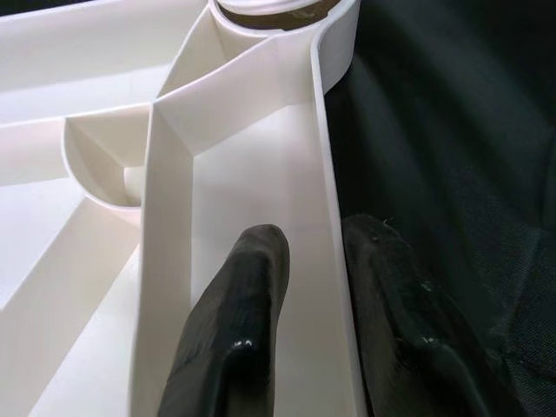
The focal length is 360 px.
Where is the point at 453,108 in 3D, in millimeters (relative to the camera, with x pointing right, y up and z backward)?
(71, 41, -145)

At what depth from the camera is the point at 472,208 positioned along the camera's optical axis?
12.5 centimetres

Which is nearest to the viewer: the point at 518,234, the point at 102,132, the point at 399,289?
the point at 399,289

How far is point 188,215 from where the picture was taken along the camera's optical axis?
6.01 inches

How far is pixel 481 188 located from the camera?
0.417 ft

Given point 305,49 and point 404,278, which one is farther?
point 305,49

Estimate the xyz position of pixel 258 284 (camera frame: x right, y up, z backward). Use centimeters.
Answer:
(-0.4, -1.4, -6.6)

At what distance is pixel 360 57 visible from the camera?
170 mm

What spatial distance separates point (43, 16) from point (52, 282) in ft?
0.470

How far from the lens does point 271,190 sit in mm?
148

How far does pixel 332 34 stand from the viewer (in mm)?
138

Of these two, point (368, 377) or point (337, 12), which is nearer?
point (368, 377)

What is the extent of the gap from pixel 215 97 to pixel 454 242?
0.363 feet

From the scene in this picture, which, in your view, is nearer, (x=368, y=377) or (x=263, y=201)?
(x=368, y=377)

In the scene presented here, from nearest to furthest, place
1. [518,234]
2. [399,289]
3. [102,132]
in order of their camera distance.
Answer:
1. [399,289]
2. [518,234]
3. [102,132]

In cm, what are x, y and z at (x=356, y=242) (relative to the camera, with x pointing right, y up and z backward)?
(1.7, -0.8, -8.1)

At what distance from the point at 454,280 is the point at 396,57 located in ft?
0.346

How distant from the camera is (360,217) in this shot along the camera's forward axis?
92mm

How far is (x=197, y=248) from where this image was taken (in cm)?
14.5

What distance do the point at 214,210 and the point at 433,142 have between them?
0.095m

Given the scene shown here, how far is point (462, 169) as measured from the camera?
0.132m

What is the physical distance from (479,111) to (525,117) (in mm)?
16

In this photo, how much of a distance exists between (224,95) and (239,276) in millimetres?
105
